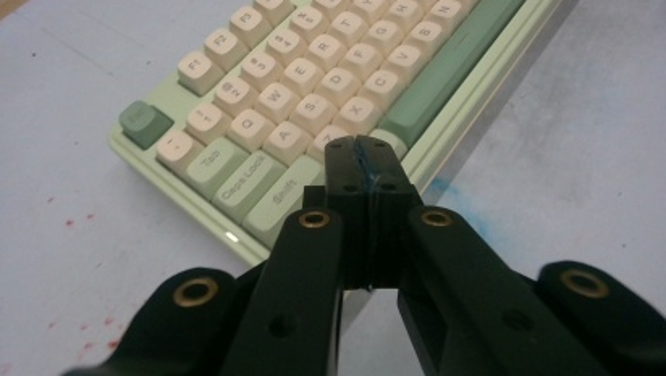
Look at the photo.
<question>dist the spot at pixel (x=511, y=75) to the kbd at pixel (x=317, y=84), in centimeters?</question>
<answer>10.6 cm</answer>
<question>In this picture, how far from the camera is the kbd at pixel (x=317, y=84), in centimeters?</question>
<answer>17.2 cm or so.</answer>
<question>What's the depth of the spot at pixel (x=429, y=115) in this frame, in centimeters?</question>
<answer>The spot at pixel (x=429, y=115) sits about 15.7 cm away.</answer>
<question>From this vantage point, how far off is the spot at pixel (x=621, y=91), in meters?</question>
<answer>It's about 0.172 m away.</answer>
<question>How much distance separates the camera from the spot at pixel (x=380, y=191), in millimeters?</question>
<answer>The depth is 82 mm.</answer>
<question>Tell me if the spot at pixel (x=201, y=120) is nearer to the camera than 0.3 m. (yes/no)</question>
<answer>Yes.</answer>
